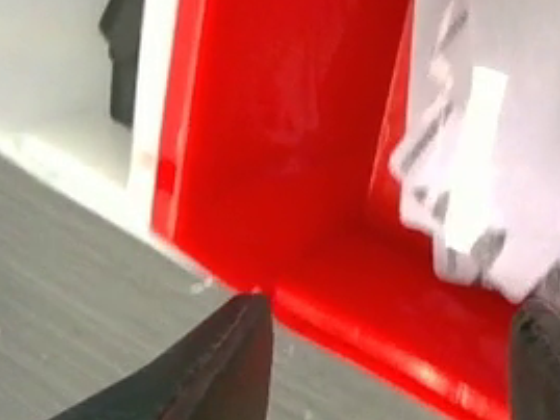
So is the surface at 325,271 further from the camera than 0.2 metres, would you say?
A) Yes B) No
A) Yes
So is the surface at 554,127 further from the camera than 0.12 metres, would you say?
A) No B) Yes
B) Yes
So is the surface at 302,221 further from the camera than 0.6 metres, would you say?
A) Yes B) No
B) No
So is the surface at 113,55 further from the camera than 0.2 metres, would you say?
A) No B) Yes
B) Yes
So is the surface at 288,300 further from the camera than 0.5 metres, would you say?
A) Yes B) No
B) No
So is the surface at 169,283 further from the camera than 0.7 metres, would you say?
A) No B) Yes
A) No
